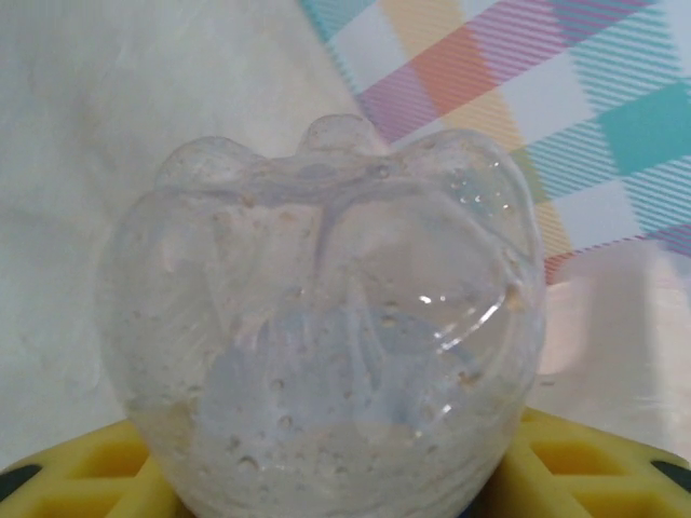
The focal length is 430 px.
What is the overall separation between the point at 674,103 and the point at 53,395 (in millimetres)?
646

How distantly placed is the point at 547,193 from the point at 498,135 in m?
0.107

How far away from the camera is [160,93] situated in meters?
0.379

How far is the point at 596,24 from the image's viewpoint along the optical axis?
46.2cm

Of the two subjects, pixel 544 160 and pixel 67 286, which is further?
pixel 544 160

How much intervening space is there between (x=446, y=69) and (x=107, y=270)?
1.576ft

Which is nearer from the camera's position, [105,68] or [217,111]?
[105,68]

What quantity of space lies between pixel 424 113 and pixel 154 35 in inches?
14.33

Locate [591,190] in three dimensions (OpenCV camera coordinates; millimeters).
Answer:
(334, -93, 558)

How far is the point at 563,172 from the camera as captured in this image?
0.562 metres

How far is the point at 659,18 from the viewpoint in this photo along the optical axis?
436 millimetres

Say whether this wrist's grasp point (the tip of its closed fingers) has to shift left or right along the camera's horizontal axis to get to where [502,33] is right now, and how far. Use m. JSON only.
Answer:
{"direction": "right", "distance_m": 0.197}

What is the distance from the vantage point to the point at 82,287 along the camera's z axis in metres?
0.294

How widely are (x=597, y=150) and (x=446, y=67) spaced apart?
220mm

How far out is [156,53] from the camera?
387mm

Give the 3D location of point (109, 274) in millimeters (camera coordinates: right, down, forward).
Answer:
(-163, 10, 299)

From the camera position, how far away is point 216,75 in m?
0.432

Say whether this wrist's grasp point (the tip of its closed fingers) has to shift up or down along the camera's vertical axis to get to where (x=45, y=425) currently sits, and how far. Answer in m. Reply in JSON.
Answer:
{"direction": "down", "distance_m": 0.067}

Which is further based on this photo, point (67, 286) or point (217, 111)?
point (217, 111)

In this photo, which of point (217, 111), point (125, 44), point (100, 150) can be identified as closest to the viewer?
point (100, 150)

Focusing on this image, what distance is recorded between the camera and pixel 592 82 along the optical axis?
49.3 centimetres

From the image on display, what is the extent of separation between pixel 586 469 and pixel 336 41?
645 millimetres

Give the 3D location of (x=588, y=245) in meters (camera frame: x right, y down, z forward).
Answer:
(0.356, -0.021, 0.599)

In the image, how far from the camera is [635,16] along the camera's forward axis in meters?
0.444

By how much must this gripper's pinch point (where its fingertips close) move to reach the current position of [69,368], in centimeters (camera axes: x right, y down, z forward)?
(-17.8, 3.6, 18.4)

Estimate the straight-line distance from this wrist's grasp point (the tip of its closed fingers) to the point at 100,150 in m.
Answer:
0.324

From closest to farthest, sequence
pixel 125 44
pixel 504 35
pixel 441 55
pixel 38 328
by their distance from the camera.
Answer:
1. pixel 38 328
2. pixel 125 44
3. pixel 504 35
4. pixel 441 55
